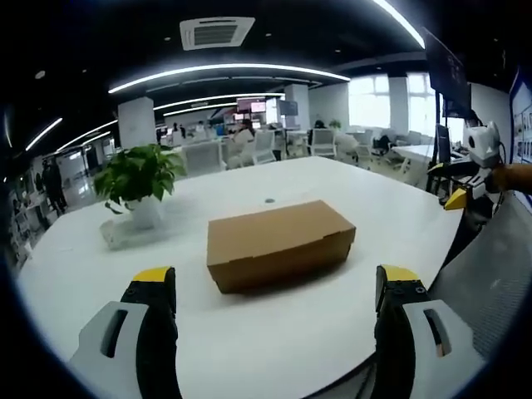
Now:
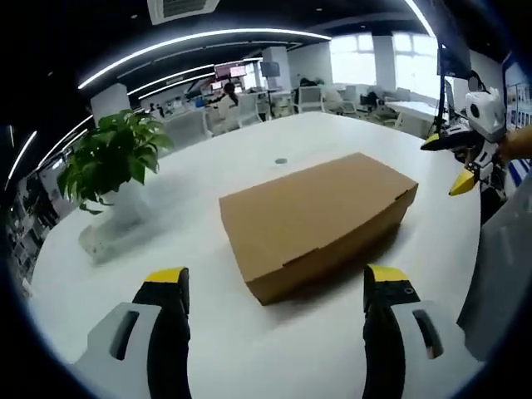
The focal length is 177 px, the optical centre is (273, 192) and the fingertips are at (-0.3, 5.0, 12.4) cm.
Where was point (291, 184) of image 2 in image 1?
[258, 219]
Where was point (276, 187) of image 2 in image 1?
[247, 219]
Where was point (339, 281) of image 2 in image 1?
[288, 287]
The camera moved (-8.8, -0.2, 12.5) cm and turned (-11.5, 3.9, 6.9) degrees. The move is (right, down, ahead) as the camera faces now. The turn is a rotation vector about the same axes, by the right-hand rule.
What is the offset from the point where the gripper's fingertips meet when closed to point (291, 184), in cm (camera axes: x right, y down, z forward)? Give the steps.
Match in image 1: (258, 219)
Lens distortion: small
Without the rotation = (258, 219) rotated by (11.5, -3.9, -6.9) degrees = (247, 186)
Parallax in x = 247 - 291 = -44 px
Pixels from centre = 247 - 273 = -26 px
Depth = (focal length * move right - pixels from centre * move ahead) / parallax = (177 * (-8.8) - (-26) * 12.5) / (-44) = (-1557.6 - (-325)) / (-44) = -1232.6 / (-44) = 28.0 cm
Right of the camera = (x - centre x) * depth / focal length = (291 - 273) * 28.0 / 177 = 2.8 cm
Down from the camera = (y - centre y) * depth / focal length = (184 - 192) * 28.0 / 177 = -1.3 cm
From the fingertips = (right, down, depth) - fingertips = (2.8, -1.3, 28.0) - (-0.3, 5.0, 12.4) = (3.1, -6.3, 15.6) cm
Would the fingertips close on that exact spot? no
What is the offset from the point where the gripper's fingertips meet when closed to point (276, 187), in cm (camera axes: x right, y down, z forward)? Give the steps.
Match in image 1: (247, 219)
Lens distortion: small
Without the rotation = (247, 219) rotated by (11.5, -3.9, -6.9) degrees = (236, 187)
Parallax in x = 236 - 276 = -40 px
Pixels from centre = 236 - 273 = -37 px
Depth = (focal length * move right - pixels from centre * move ahead) / parallax = (177 * (-8.8) - (-37) * 12.5) / (-40) = (-1557.6 - (-462.5)) / (-40) = -1095.1 / (-40) = 27.4 cm
Right of the camera = (x - centre x) * depth / focal length = (276 - 273) * 27.4 / 177 = 0.5 cm
Down from the camera = (y - centre y) * depth / focal length = (187 - 192) * 27.4 / 177 = -0.8 cm
From the fingertips = (right, down, depth) - fingertips = (0.5, -0.8, 27.4) - (-0.3, 5.0, 12.4) = (0.8, -5.8, 15.0) cm
Would the fingertips close on that exact spot? no
